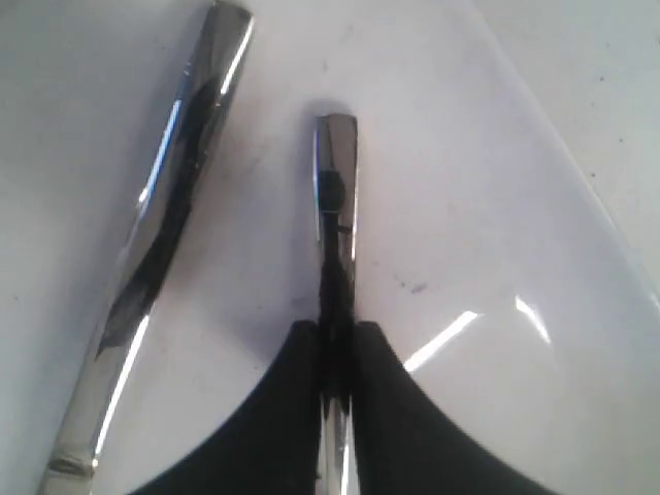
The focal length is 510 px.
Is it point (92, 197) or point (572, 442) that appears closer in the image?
point (92, 197)

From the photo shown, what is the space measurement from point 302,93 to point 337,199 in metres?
0.02

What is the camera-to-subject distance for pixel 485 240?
11.4cm

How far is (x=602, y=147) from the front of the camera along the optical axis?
11.5 cm

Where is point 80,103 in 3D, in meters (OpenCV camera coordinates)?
(-0.049, -0.024, 0.101)

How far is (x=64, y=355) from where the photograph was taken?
0.11m

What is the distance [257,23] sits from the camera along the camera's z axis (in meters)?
0.10

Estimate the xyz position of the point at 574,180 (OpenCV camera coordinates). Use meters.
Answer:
(0.055, -0.010, 0.114)

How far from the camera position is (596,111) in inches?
4.48

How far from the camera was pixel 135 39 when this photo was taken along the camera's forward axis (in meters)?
0.10

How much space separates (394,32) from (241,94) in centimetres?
3.4

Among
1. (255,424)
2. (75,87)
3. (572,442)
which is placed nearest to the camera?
(255,424)

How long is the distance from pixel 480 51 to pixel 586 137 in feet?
0.10

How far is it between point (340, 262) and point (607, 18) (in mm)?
79

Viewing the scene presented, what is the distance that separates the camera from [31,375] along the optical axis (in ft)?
0.36

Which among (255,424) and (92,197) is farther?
(92,197)

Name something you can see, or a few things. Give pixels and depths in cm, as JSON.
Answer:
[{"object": "slim steel utensil handle", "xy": [335, 186], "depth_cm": 10.5}, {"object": "large white square plate", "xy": [495, 206], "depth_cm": 11.3}]

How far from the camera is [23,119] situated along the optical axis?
10.0 cm
